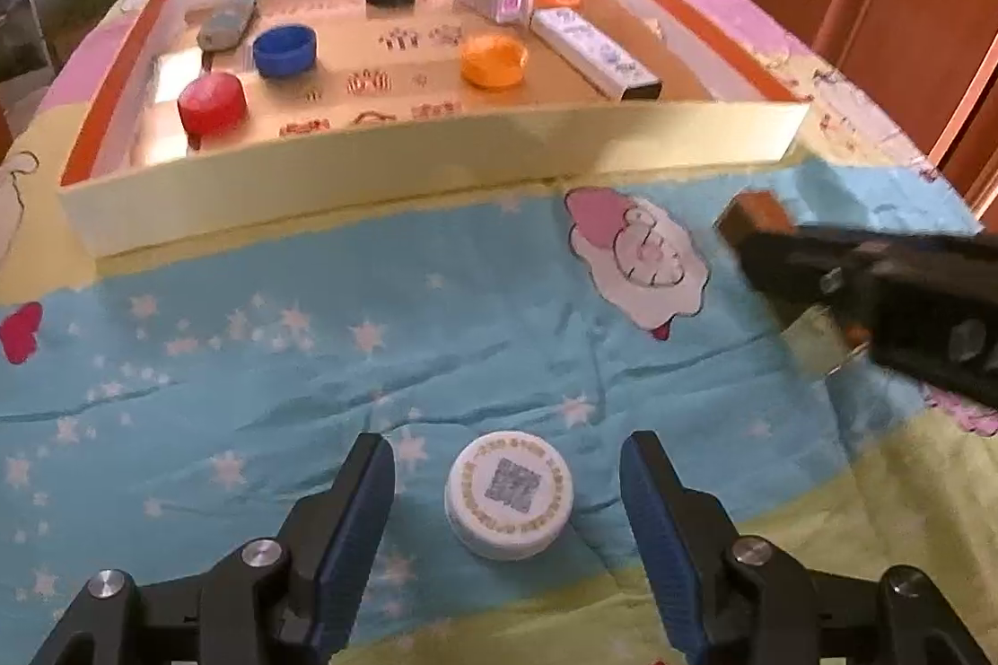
Is the gripper opening of 1 cm wide enough to fit around the white cap at (508, 487)? Write 1 for yes and 0 for no. 0
To get to the red cap at (214, 102) in this view, which way must the white cap at (508, 487) slide, left or right? Left.
The blue cap at (284, 49) stays put; if you carried the white cap at (508, 487) there, would you move it right or left across the image? Left.
Which way must the white cap at (508, 487) move to reach the orange-rimmed box at (293, 159), left or right? Left.
Down or up in the picture: which way must the white cap at (508, 487) go to end up at the blue cap at (284, 49)? Up.
To reach the white cap at (508, 487), which vertical direction in the picture must the red cap at (214, 102) travel? Down.
